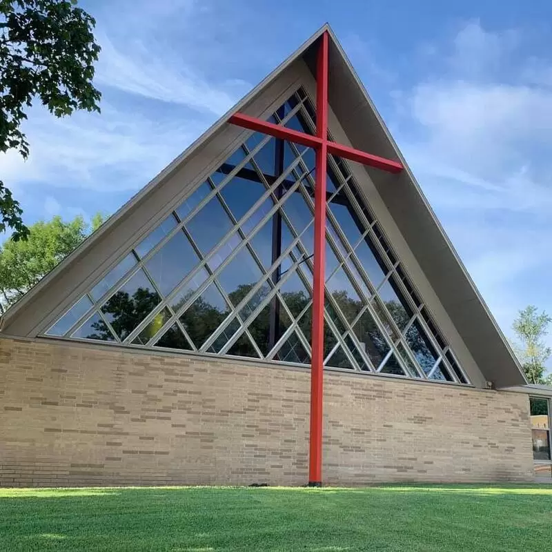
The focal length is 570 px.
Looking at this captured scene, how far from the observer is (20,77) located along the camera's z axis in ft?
25.2

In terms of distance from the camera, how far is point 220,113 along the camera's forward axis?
11.8 m

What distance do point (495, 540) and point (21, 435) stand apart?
7685 millimetres

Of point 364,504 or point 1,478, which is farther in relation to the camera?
point 1,478

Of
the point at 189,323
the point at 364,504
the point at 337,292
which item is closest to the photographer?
the point at 364,504

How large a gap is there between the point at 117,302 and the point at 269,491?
15.7 ft

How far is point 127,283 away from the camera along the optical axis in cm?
1105

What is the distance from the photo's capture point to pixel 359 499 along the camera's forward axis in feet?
24.7

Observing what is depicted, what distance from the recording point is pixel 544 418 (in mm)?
16656

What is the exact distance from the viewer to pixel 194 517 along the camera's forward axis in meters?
5.62

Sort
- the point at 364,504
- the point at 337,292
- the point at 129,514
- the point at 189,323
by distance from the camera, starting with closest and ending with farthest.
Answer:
the point at 129,514, the point at 364,504, the point at 189,323, the point at 337,292

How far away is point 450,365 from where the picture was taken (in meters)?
14.7

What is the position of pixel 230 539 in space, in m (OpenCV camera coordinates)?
(-0.38, 2.22, 4.78)

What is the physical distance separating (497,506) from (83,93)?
796 centimetres

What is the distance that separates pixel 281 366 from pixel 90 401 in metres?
3.95

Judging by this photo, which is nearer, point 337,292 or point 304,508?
point 304,508

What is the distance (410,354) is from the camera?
46.4ft

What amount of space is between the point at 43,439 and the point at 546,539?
788 centimetres

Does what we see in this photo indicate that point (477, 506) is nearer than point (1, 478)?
Yes

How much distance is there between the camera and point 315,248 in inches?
469

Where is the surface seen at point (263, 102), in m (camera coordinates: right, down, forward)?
(-0.29, -4.15, 13.59)

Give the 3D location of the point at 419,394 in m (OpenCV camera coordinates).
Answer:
(3.50, 2.88, 13.84)

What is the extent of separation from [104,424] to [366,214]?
322 inches
